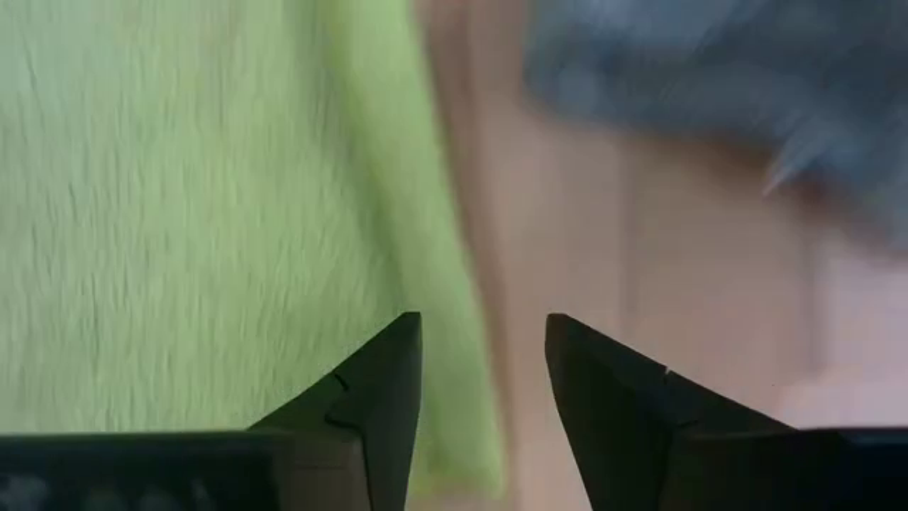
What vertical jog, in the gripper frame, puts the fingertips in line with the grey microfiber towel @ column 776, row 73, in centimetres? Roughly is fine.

up: 6

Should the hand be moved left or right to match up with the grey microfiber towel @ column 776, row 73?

right

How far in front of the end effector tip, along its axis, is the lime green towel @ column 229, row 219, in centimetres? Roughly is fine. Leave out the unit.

5

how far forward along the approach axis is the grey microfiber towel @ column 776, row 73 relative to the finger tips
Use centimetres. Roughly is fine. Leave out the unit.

4

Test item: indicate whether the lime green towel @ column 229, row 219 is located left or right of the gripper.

left

